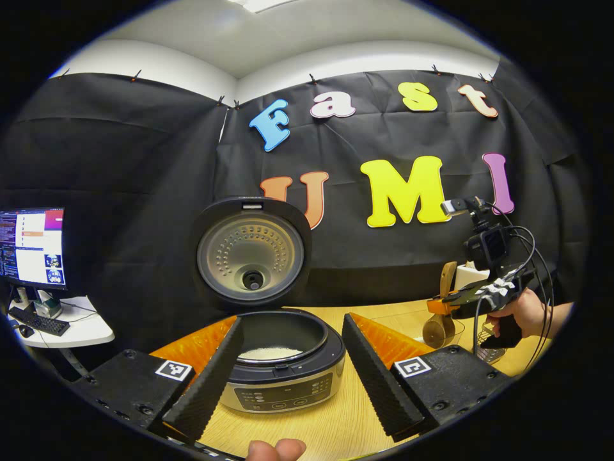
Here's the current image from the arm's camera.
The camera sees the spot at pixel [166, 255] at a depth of 0.712 metres.
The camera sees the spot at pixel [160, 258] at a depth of 0.691 metres.
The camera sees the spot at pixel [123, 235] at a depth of 0.570 metres.
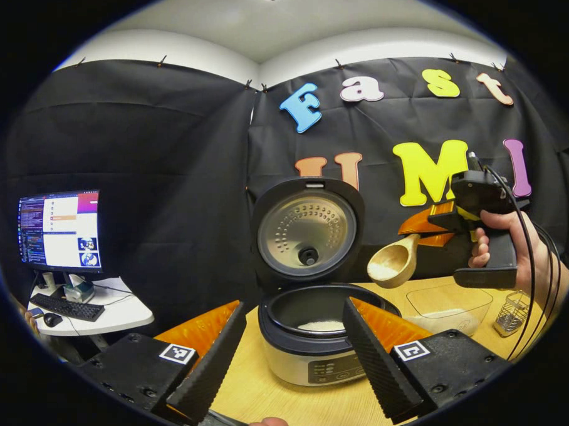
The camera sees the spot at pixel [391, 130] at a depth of 0.669 metres.
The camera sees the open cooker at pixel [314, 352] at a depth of 0.168 metres.
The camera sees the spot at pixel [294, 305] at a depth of 0.351 metres.
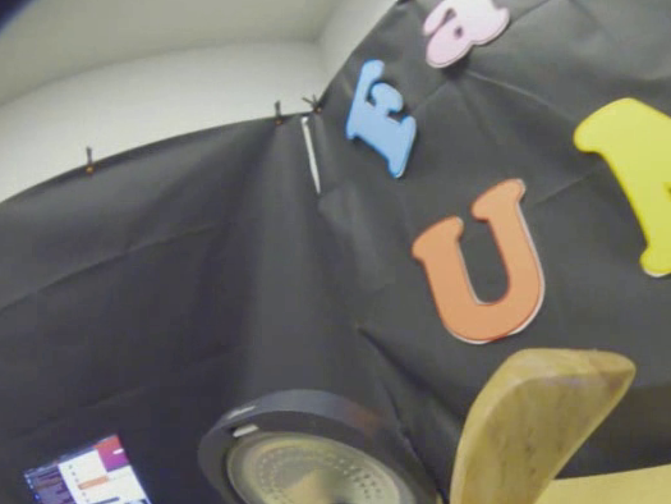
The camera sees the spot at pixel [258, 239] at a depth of 1.290 metres.
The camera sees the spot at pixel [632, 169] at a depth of 0.500 metres.
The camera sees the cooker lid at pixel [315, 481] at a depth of 0.353 metres.
